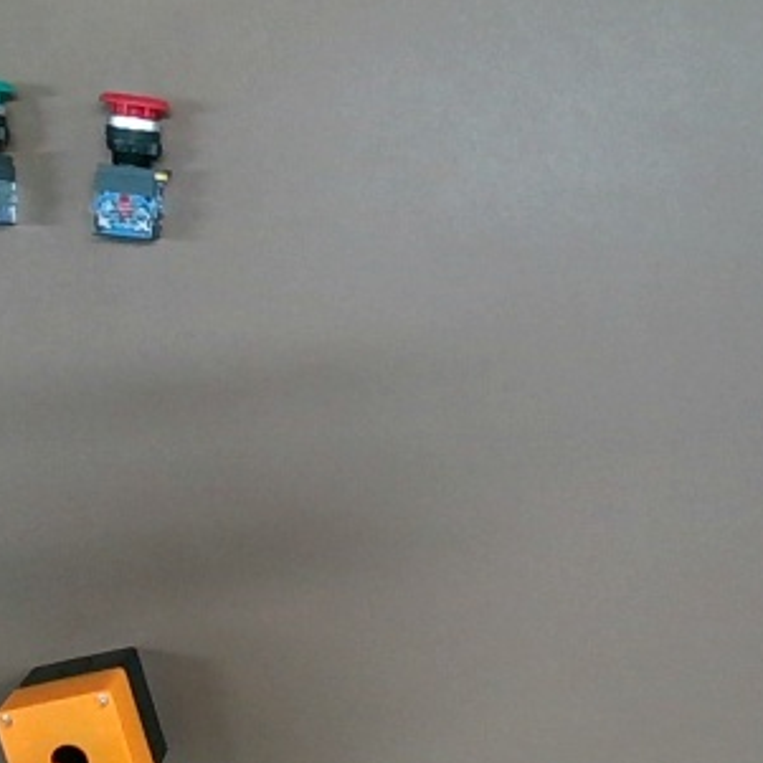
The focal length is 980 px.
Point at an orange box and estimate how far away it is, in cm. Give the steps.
Position in the image: (77, 728)
Opposite edges: (5, 758), (158, 722)
Size in the image = √((158 - 5)² + (758 - 722)²) = 157 px
Physical size ≈ 9.1 cm
Distance = focal length · physical size / size in the image = 980 · 9.1 / 157 = 56.8 cm
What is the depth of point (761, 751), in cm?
64.9
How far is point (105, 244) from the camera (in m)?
0.58
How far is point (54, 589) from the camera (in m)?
0.62
